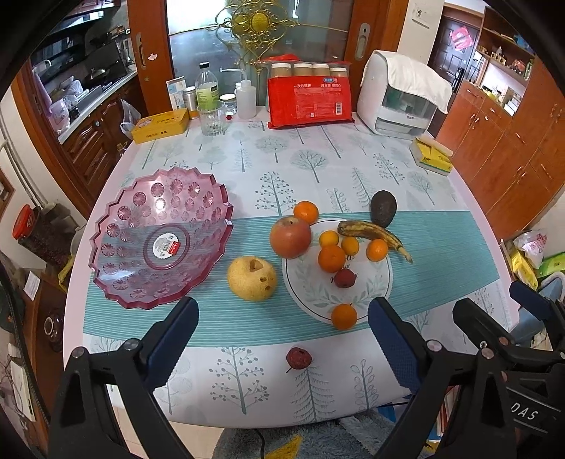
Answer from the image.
What is the distance between the camera and the yellow pear located at (251, 279)? Use centimeters.
28.3 cm

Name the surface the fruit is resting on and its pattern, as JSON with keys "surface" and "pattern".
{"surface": "table", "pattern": "trees and plants"}

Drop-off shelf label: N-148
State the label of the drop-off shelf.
The drop-off shelf is labelled N-148.

Need depth of the spot at pixel (456, 148) from the camera. Use centimeters.
151.5 cm

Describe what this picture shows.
A robot's or hand-held gripper's black jaws reach over a dining table with assorted fruit, a large pink bowl, bottles and a red package, with wooden cabinets around the room.

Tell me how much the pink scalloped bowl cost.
Can't tell from the photo.

